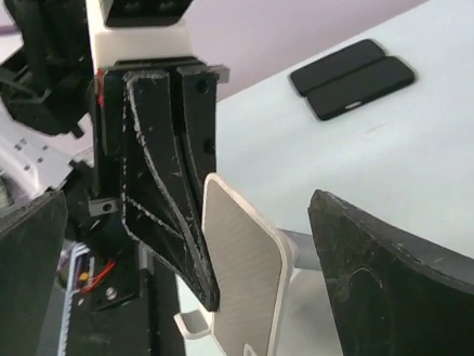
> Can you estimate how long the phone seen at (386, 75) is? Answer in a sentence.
It comes to about 0.148 metres.
